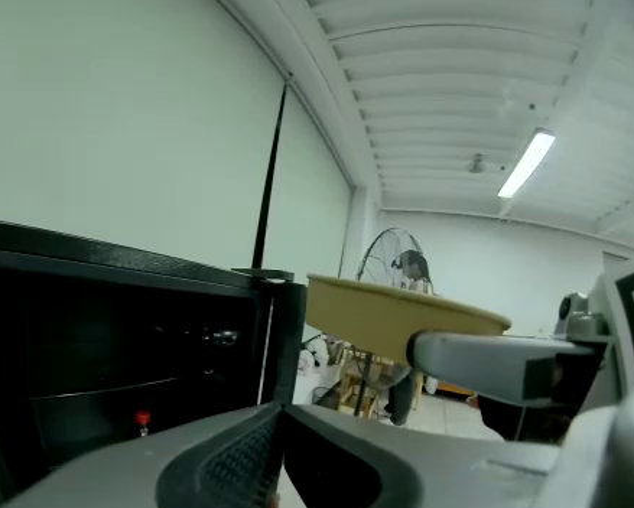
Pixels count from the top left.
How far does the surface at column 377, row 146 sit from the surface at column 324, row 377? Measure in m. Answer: Roughly 2.738 metres.
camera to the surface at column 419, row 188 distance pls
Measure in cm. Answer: The surface at column 419, row 188 sits about 336.7 centimetres away.
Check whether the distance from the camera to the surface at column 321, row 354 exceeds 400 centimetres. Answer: no
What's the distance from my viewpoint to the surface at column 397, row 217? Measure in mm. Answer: It's about 3819 millimetres away.
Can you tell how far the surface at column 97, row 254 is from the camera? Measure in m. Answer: The surface at column 97, row 254 sits about 0.123 metres away.
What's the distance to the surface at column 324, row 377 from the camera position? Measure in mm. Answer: 1985 millimetres, roughly.
